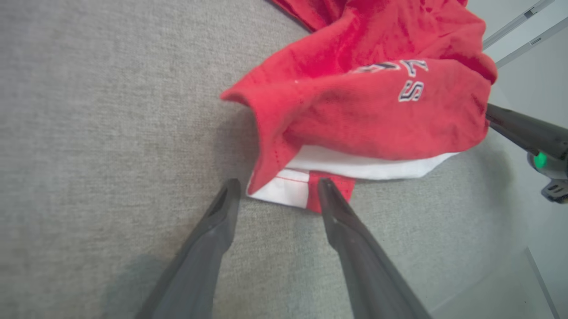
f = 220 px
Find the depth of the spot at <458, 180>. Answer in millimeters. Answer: 193mm
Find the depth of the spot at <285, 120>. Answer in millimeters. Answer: 64mm
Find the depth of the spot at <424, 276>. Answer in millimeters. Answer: 136mm
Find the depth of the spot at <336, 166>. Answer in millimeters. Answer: 110mm
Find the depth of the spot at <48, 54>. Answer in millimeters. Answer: 80mm
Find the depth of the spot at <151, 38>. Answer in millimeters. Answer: 101mm
